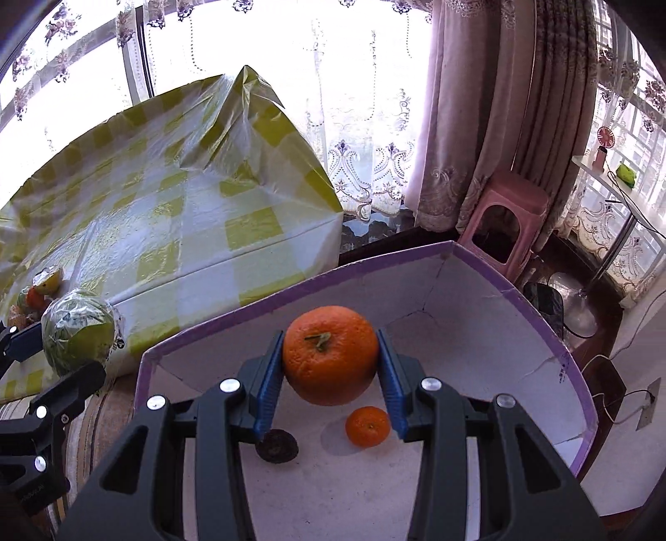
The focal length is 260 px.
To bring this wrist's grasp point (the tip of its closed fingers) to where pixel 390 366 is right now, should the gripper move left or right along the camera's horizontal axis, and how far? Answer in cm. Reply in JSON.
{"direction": "right", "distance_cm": 2.1}

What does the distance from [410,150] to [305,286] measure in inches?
38.09

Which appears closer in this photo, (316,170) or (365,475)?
(365,475)

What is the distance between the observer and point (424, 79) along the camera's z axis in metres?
0.703

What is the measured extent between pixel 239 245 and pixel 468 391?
0.290 metres

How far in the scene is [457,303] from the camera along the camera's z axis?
0.843ft

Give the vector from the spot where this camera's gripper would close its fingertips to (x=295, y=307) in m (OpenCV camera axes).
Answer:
(-0.031, -0.009, 0.078)

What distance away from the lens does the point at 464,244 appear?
107.9 centimetres

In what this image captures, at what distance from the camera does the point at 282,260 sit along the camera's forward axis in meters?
0.223

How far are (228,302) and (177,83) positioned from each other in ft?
2.213

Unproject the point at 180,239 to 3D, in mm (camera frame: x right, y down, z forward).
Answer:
(-172, -40, 253)

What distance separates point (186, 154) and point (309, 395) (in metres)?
0.471

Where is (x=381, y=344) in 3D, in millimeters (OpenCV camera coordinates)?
(21, 29, 103)

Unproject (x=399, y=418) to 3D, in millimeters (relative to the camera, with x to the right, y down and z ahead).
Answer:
(21, 45, 70)

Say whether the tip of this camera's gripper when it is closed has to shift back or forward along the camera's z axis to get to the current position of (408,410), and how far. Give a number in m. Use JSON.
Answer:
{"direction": "back", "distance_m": 0.060}

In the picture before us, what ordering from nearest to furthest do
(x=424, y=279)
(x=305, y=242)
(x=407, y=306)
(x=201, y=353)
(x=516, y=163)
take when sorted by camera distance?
(x=201, y=353), (x=305, y=242), (x=424, y=279), (x=407, y=306), (x=516, y=163)

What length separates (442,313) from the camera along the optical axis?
0.284 m

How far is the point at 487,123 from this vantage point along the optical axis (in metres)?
0.669

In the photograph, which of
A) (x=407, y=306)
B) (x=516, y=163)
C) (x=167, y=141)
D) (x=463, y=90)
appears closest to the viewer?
(x=407, y=306)

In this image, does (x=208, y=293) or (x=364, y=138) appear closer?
(x=208, y=293)

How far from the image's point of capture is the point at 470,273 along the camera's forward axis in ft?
0.744

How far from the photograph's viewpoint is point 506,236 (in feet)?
3.979

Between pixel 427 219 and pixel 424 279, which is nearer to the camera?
pixel 424 279

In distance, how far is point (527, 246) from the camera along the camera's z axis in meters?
0.824

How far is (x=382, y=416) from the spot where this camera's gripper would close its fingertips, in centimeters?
12.5

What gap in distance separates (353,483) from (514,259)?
104.3 cm

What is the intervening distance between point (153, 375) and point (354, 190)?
1035 mm
